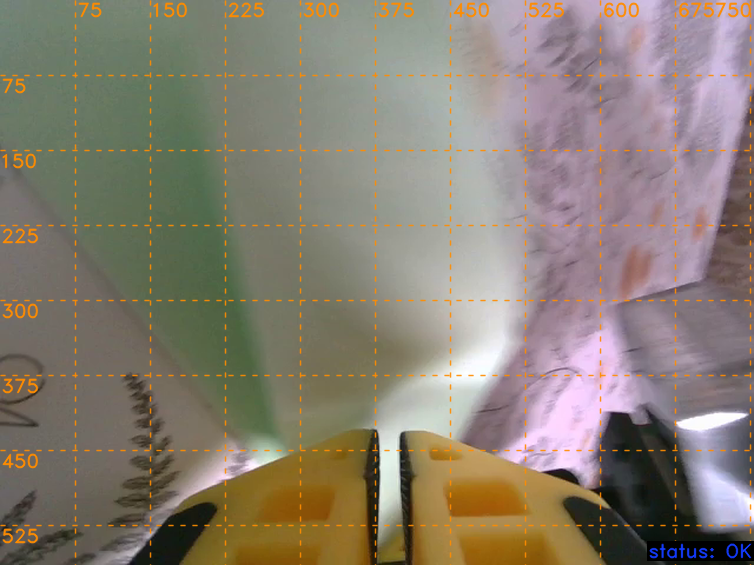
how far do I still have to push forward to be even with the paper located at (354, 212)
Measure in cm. 3.4 cm
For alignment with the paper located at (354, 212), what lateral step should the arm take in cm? 0.8 cm left
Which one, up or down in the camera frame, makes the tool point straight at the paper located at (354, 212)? up
